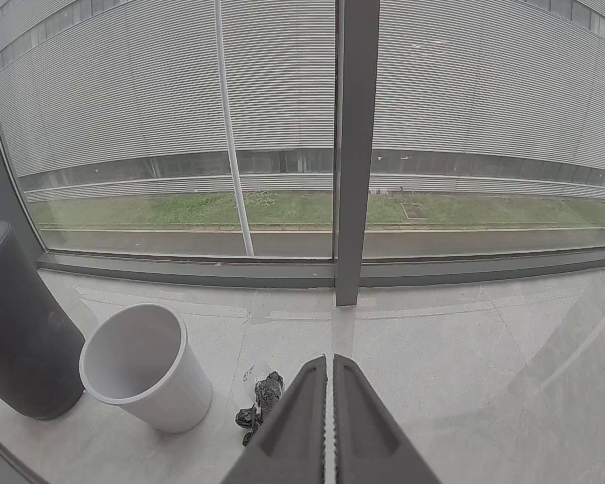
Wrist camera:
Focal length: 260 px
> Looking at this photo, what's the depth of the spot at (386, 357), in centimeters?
63.9 centimeters.
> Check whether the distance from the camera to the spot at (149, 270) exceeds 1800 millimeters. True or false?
False.
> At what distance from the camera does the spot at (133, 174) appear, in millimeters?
767 millimeters.
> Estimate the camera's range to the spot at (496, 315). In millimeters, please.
688 millimeters.
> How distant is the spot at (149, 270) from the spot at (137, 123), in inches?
20.4 inches.
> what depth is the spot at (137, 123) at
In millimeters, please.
668 millimeters.
